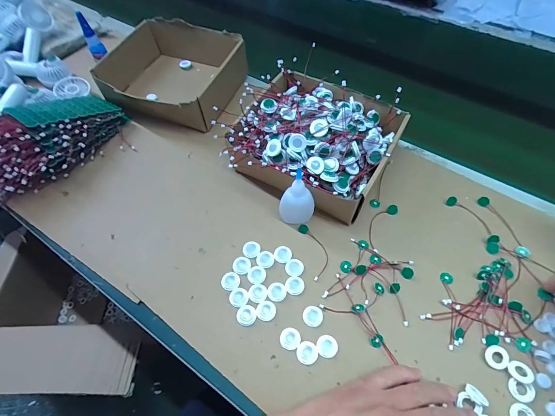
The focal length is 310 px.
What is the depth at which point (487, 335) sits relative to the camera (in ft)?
1.137

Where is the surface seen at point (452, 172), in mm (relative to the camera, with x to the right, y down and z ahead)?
(264, -54, 470)

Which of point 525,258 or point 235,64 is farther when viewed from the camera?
point 235,64

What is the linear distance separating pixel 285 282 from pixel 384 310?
12.0 cm

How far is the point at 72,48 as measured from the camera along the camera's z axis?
67.9cm

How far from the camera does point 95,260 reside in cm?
41.3

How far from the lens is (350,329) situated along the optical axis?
1.166 ft

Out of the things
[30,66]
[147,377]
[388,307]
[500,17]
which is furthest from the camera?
[147,377]

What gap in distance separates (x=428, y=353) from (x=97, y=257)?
0.422m

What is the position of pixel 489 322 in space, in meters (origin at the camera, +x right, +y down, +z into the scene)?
(0.241, 0.130, 0.354)

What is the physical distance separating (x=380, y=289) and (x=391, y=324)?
1.58 inches

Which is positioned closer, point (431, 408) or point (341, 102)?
point (431, 408)

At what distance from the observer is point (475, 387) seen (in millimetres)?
319

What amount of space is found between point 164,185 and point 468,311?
433mm

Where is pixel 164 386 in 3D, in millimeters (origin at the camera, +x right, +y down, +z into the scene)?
(-353, 559, 973)

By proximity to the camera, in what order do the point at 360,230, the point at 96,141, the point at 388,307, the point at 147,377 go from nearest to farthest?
the point at 388,307, the point at 360,230, the point at 96,141, the point at 147,377

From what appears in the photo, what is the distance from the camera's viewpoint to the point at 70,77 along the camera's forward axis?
1.974 ft

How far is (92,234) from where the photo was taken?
428 mm

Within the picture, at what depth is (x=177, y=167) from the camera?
0.489 meters

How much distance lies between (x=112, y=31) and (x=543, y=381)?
957mm

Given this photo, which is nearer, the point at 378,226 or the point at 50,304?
the point at 378,226

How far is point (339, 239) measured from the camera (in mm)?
417

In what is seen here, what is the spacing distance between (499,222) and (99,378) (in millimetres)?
994
